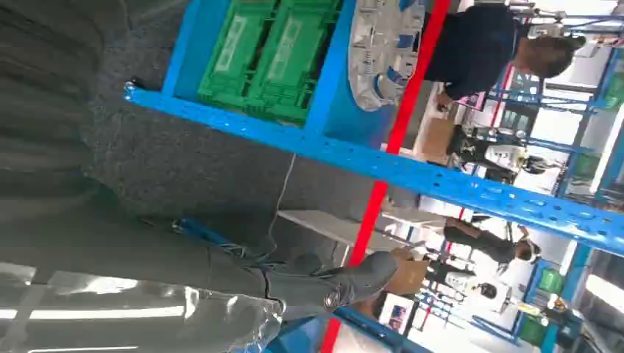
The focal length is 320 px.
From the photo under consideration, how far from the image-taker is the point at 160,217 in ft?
3.855

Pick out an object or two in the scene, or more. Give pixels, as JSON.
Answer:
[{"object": "wheel cover", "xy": [385, 39]}]
